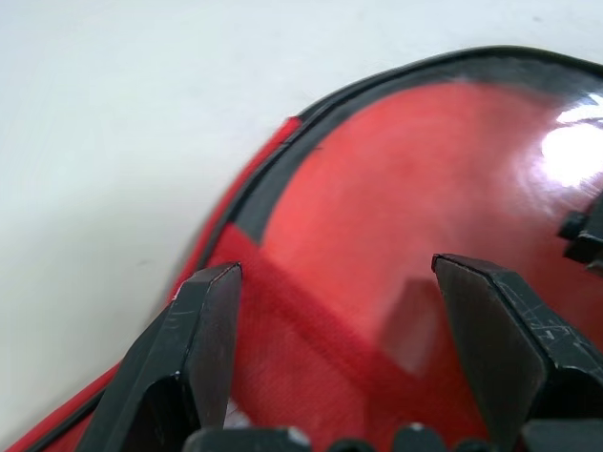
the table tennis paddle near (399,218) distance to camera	124 mm
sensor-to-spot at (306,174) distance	129 mm
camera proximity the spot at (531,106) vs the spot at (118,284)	the spot at (118,284)
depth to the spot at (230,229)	119 mm
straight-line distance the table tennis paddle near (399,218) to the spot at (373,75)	68 mm
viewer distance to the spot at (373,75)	156 mm
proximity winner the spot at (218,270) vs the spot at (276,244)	the spot at (218,270)
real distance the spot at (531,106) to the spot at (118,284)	160 mm
